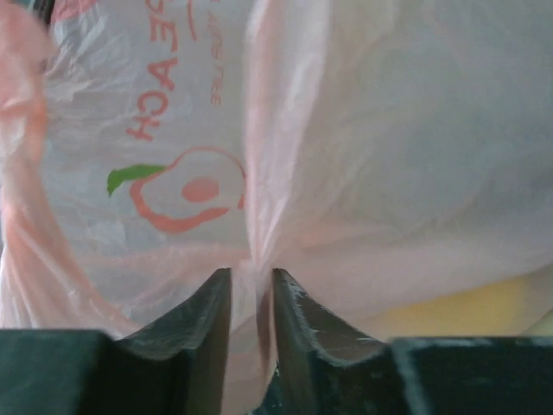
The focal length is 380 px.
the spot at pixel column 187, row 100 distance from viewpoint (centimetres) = 23
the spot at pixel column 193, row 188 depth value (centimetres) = 23
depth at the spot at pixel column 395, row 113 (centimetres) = 20
